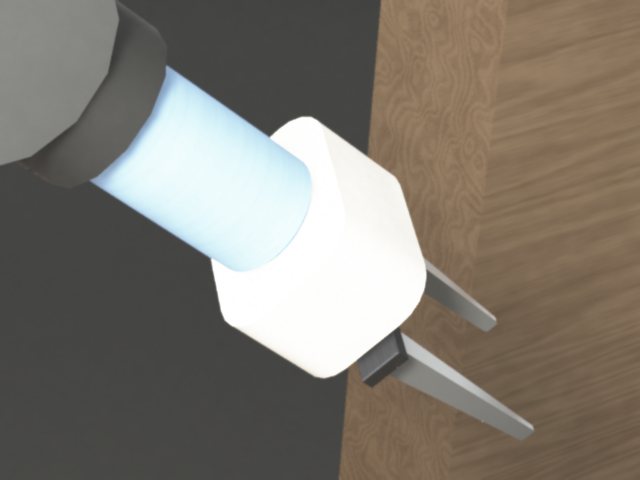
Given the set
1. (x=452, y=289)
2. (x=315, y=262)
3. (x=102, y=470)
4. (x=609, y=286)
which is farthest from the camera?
(x=102, y=470)

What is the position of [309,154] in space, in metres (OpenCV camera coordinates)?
(-0.004, -0.030, 0.706)

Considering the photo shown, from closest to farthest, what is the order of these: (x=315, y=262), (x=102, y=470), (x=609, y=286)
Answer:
(x=315, y=262) < (x=609, y=286) < (x=102, y=470)

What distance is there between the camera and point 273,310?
0.68 meters

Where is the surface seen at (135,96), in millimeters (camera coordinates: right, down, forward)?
(-58, -45, 631)

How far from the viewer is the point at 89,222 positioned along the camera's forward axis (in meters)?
2.78

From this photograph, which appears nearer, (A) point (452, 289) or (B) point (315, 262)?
(B) point (315, 262)

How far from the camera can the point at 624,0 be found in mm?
1446

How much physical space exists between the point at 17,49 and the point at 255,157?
107 millimetres

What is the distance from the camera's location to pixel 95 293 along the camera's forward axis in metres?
2.63

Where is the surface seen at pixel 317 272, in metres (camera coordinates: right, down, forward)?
(-0.001, 0.011, 0.673)

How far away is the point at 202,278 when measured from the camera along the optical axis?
2677 millimetres

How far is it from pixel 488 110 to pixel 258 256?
0.76 meters

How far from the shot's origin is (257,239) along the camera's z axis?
0.68 m

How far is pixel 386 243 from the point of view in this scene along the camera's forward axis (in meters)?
0.69

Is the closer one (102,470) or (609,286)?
(609,286)

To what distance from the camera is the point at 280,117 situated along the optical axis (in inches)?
120.92

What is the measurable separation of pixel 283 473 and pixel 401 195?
1.64m

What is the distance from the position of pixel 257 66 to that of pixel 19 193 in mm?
541

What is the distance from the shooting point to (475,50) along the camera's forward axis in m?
1.42

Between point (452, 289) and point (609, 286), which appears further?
point (609, 286)

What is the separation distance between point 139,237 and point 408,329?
120.6 centimetres

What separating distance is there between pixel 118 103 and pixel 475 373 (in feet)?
3.13
